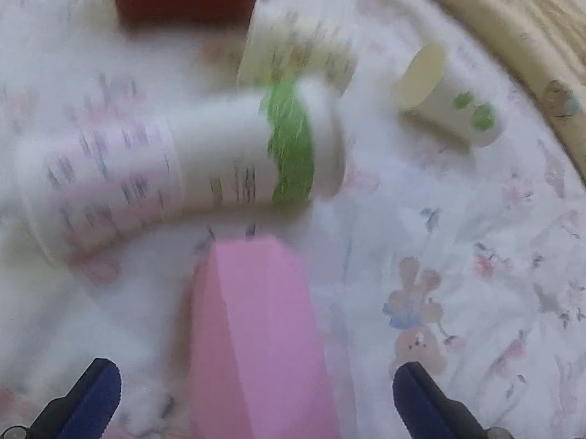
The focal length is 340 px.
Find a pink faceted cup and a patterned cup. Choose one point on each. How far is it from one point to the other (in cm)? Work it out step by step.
Pink faceted cup: pixel (260, 362), depth ≈ 12.9 cm
Patterned cup: pixel (293, 51), depth ≈ 17.6 cm
Gap in the image plane ≈ 16.8 cm
Depth gap = 17.6 - 12.9 = 4.7 cm
Straight-line distance = √(gap in the image plane² + depth gap²) = √(16.8² + 4.7²) = 17.4 cm
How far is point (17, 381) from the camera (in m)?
0.14
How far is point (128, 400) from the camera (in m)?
0.16
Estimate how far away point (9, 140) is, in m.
0.18
